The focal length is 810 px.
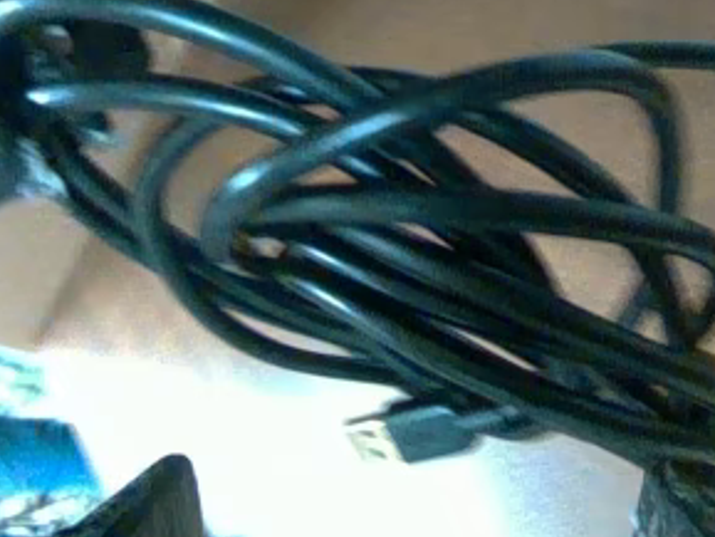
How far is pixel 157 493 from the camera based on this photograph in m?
0.085

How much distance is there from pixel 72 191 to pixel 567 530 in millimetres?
341

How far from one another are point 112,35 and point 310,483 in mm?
411

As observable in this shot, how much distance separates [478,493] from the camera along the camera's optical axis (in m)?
0.455

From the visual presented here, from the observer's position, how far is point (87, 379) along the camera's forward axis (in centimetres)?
83.9

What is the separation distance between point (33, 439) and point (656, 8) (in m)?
1.423

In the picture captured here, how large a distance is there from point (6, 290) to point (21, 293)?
0.016 meters

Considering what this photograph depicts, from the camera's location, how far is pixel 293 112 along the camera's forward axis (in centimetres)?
11.0

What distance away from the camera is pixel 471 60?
57.2 centimetres

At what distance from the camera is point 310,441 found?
1.870 ft

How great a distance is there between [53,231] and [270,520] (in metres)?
0.493

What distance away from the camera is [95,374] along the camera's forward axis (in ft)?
2.723

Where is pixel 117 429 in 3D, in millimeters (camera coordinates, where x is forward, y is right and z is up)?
(764, -216, -145)

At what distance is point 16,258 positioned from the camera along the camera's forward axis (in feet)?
2.996

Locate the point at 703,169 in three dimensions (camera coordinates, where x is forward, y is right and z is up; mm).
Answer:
(411, 185, 52)

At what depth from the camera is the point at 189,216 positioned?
2.617 ft

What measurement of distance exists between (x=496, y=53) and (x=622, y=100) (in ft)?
0.402

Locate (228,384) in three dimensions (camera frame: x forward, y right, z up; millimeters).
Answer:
(660, -101, -92)
